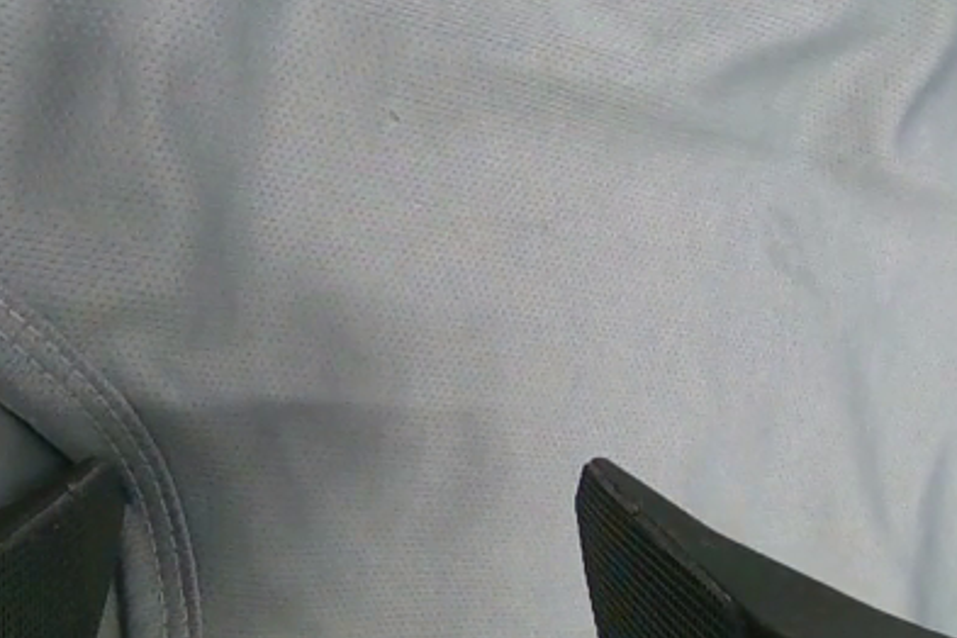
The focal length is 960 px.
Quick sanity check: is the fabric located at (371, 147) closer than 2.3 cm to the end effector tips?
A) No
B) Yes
A
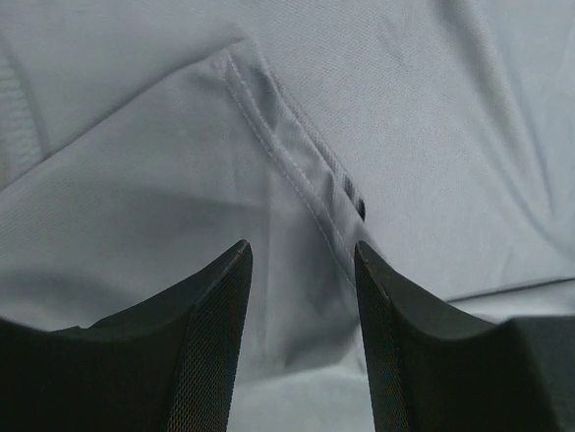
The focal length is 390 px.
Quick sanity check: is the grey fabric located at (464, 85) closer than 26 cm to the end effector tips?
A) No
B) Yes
B
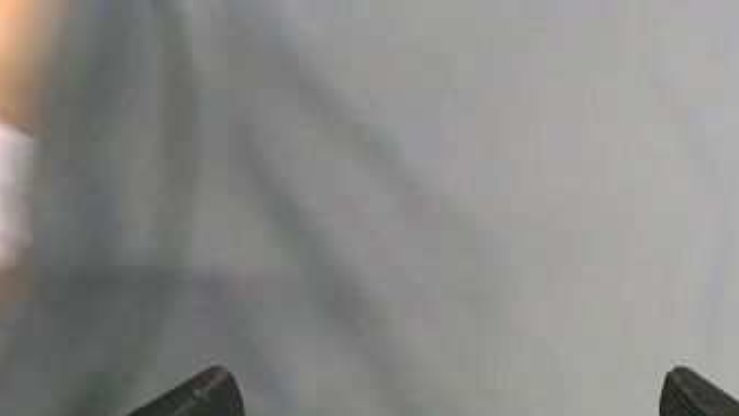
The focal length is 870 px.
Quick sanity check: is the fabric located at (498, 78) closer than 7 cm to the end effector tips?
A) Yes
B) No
B
